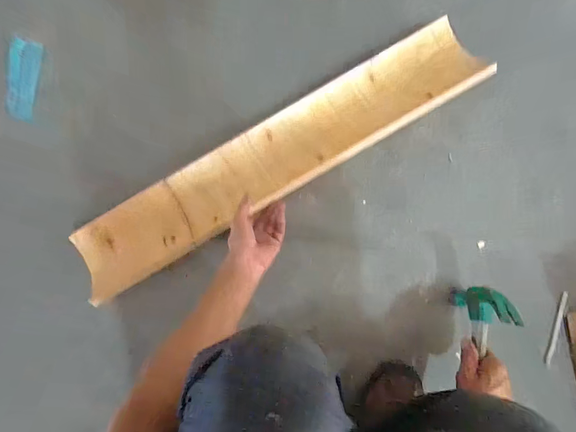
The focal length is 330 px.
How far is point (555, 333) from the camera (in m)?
0.548
